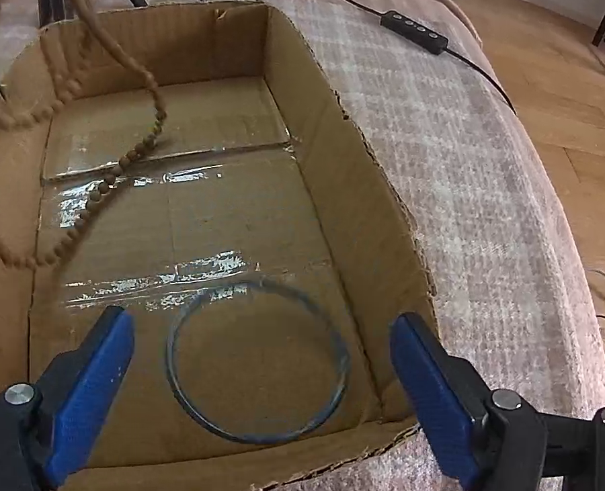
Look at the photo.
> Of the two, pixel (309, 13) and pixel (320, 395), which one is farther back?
pixel (309, 13)
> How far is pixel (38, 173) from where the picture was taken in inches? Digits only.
8.1
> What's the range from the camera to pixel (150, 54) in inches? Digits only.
9.6
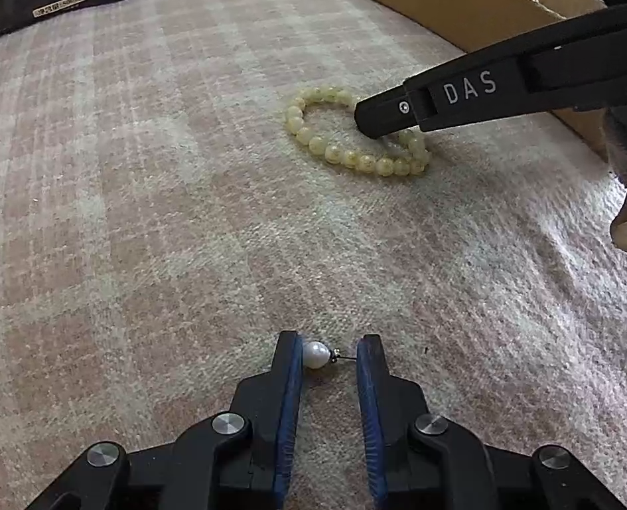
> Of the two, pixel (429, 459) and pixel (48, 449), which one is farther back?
pixel (48, 449)
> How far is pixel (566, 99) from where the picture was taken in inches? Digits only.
2.9
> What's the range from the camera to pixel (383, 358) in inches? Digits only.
4.2
